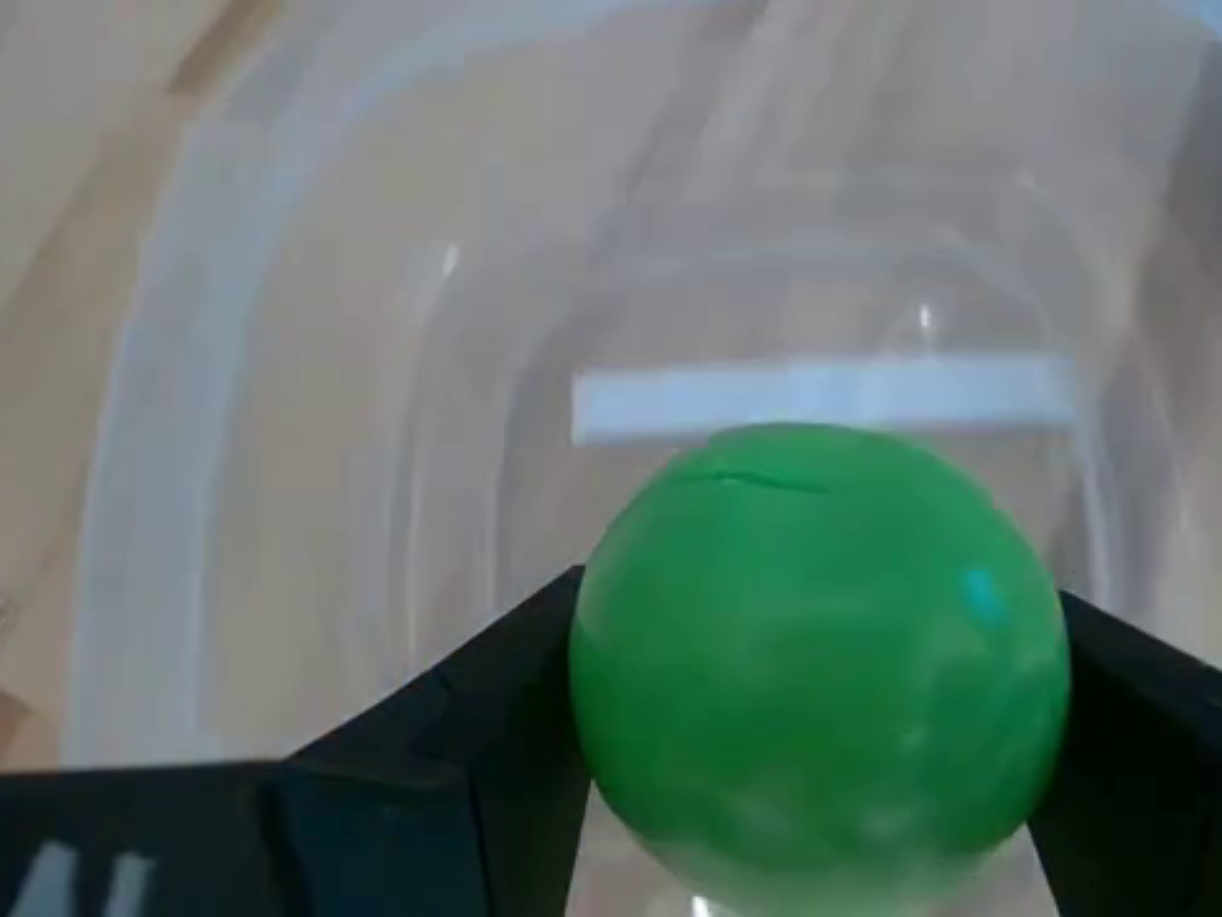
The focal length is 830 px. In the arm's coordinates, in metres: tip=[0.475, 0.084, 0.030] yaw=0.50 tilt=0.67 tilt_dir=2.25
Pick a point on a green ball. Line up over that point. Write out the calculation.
Green ball: at (815, 668)
Where the gripper would land: (801, 602)
Gap right in the picture ~ 0.003 m
Gap up in the picture ~ -0.009 m
Picture right, in the arm's axes = (cos(yaw), sin(yaw)) = (cos(0.50), sin(0.50)) = (0.878, 0.479)
Picture up, in the arm's axes = (-sin(yaw), cos(yaw)) = (-0.479, 0.878)
Move = gap right * picture right + gap up * picture up = 0.003 * (0.878, 0.479) + (-0.009) * (-0.479, 0.878) = (0.007, -0.006) m
Goal = tip + move = (0.475, 0.084) + (0.007, -0.006) = (0.482, 0.078) m
Distance to move = sqrt(0.007**2 + (-0.006)**2) = 0.009 m
Already lined up (within 0.02 m)? 0.009 < 0.02, so yes
